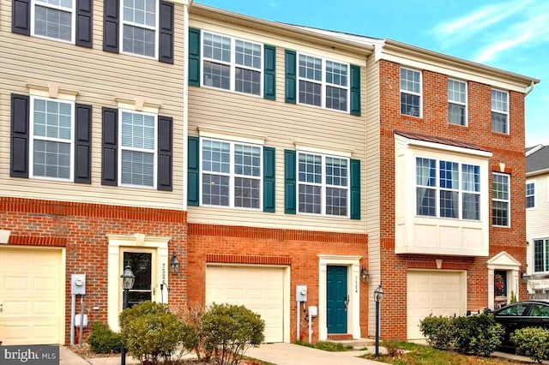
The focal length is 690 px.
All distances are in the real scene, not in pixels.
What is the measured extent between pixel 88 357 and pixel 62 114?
5.64 m

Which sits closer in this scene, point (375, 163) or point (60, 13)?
point (60, 13)

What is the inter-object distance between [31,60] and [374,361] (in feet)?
34.3

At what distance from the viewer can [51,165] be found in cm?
1566

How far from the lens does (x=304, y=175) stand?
65.7 ft

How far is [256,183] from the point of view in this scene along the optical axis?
1912cm

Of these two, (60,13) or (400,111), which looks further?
(400,111)

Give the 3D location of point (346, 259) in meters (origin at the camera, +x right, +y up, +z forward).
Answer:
(2.15, -2.28, 20.38)

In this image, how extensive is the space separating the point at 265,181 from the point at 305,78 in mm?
3468

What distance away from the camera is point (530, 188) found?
3456cm

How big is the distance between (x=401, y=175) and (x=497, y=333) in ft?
18.3

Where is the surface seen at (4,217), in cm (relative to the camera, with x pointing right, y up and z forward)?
(-591, -76, 1505)

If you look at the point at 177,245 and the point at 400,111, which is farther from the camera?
the point at 400,111

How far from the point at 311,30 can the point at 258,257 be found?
8011 mm

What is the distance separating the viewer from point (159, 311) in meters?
13.0

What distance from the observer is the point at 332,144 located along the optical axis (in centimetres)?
2064

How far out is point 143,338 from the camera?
479 inches

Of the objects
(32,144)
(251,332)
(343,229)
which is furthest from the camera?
(343,229)

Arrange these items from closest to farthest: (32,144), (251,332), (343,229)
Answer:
(251,332), (32,144), (343,229)

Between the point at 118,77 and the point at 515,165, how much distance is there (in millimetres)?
14312

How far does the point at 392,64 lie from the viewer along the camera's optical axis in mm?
21172

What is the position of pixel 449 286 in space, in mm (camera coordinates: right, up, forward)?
(5589, -3337, 22000)

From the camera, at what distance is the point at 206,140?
18.4 meters
